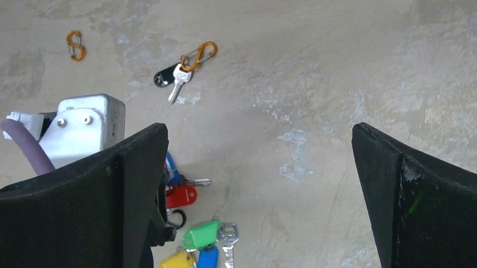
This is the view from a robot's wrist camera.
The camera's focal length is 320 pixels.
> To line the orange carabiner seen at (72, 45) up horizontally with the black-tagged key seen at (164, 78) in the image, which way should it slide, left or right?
Right.
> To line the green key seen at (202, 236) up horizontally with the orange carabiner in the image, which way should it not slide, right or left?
Right.
